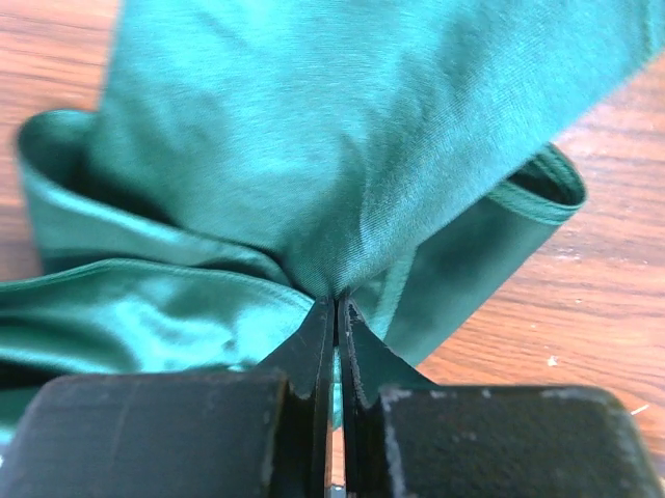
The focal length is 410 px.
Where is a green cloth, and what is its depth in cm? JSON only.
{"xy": [281, 153], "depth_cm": 14.9}
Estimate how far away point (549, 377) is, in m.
0.207
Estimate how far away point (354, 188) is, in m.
0.148
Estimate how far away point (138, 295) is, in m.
0.201
